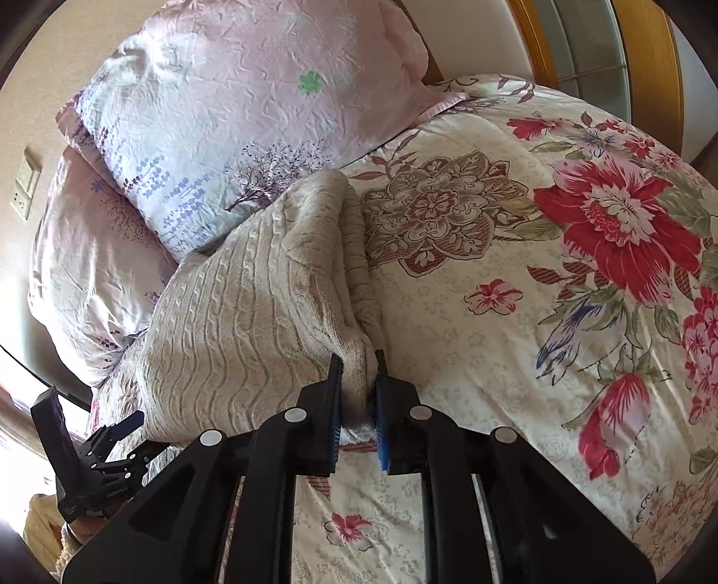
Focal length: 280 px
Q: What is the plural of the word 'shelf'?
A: Shelves
Q: In three-dimensional space, how far apart are the sweater near [251, 315] and point [491, 448] in m? Leave out the unit.
A: 0.138
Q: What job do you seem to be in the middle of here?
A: Folding a knitted garment
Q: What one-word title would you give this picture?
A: Laundry
Q: From the camera, how far is point [262, 392] in m? Leave out the unit.
A: 0.129
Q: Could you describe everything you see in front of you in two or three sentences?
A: A beige cable-knit garment lies on a bed, with black gripper jaws closed on its edge. The bedding is cream with large red and pink flowers, and pale pillows with lavender and tree prints are piled behind. A wall with a socket is on the left, and a wooden frame with glass panels is at the upper right.
